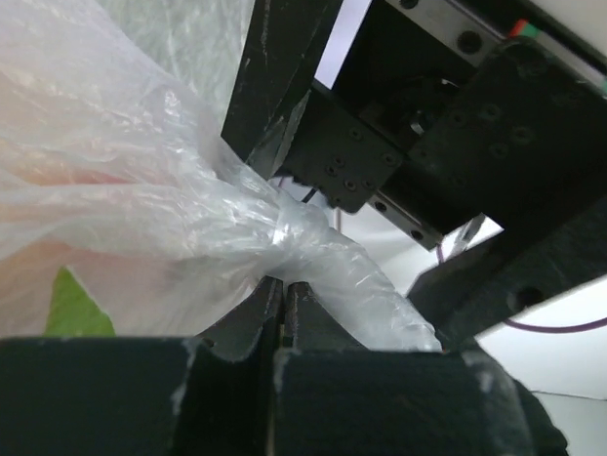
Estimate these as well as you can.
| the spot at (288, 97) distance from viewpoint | 4.4 inches |
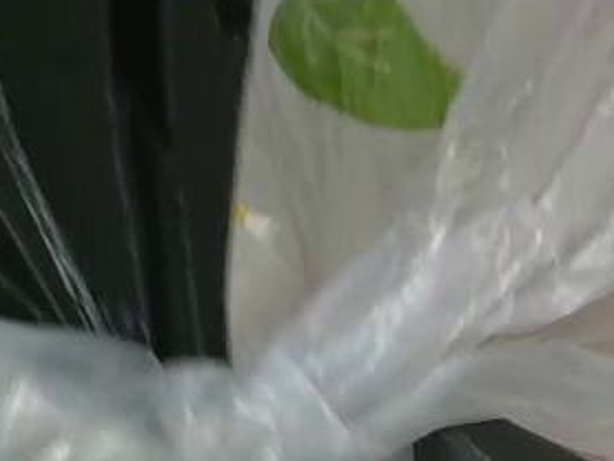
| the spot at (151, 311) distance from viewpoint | 4.3 inches |
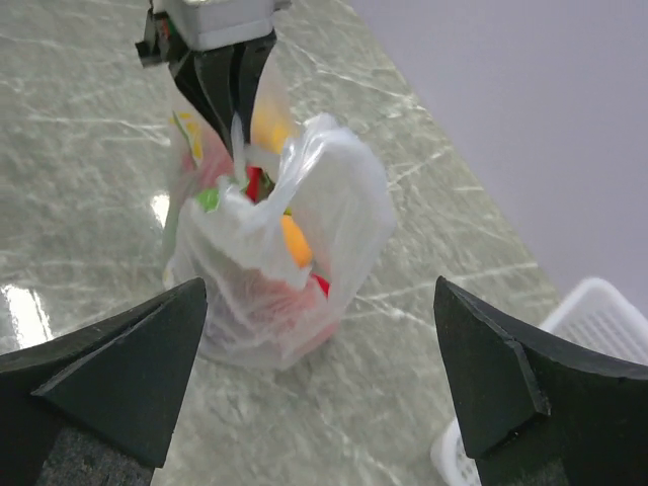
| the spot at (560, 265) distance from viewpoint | 23.7 inches |
